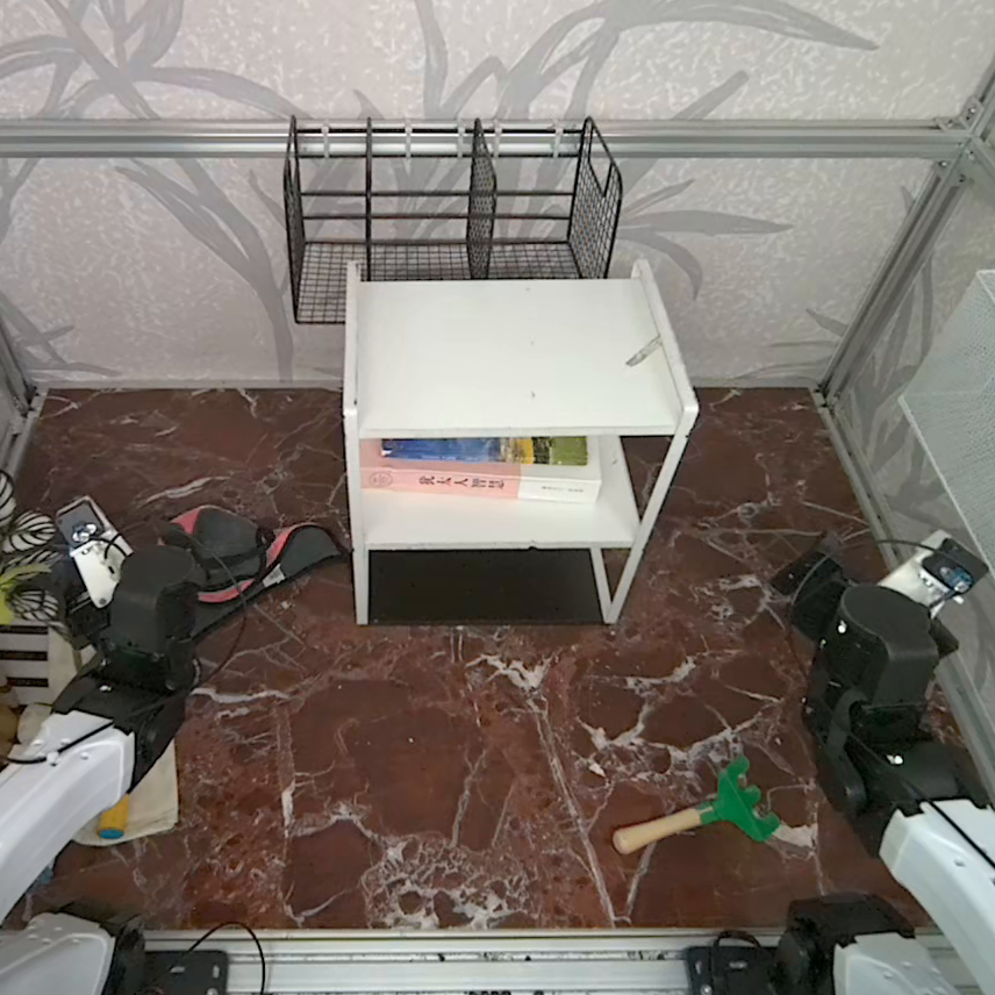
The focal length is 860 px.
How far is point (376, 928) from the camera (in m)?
0.793
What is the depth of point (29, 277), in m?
1.127
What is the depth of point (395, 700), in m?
0.934
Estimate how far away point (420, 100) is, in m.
0.957
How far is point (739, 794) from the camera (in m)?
0.865
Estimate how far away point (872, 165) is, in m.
1.014
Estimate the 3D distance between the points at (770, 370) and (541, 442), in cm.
57.8
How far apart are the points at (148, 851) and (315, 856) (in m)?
0.164
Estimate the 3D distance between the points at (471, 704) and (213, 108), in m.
0.721
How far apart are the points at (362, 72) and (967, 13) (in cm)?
62.7
